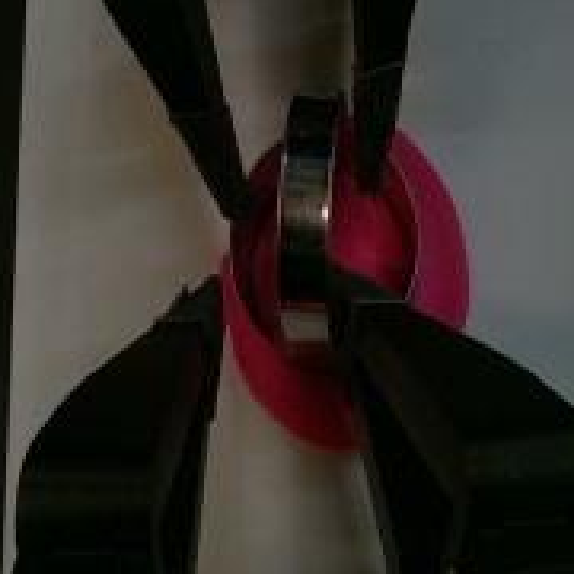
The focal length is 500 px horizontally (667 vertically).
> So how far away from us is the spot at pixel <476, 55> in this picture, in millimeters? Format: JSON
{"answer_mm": 173}
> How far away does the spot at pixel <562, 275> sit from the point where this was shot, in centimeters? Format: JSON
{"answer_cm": 16.1}
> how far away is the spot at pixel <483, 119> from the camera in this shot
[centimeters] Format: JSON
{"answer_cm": 17.0}
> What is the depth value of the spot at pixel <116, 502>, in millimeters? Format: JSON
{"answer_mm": 70}
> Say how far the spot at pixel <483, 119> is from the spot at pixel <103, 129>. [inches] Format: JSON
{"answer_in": 5.5}
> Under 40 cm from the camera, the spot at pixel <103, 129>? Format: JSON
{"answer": true}
